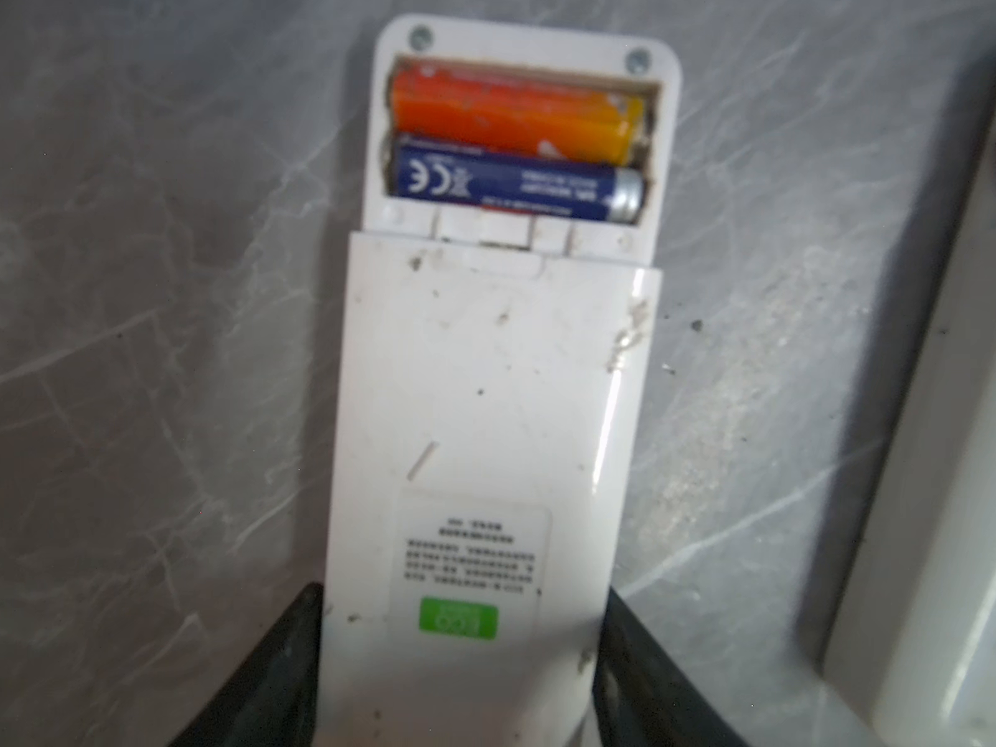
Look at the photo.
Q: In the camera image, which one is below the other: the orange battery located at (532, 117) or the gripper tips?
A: the gripper tips
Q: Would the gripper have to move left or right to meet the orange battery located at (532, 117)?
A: right
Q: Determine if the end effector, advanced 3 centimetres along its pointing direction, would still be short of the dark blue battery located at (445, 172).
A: no
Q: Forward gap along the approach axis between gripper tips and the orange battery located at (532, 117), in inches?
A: 0.8 inches
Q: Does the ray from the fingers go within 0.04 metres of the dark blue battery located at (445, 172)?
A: no
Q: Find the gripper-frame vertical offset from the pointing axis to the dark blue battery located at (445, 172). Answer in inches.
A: 3.3 inches up
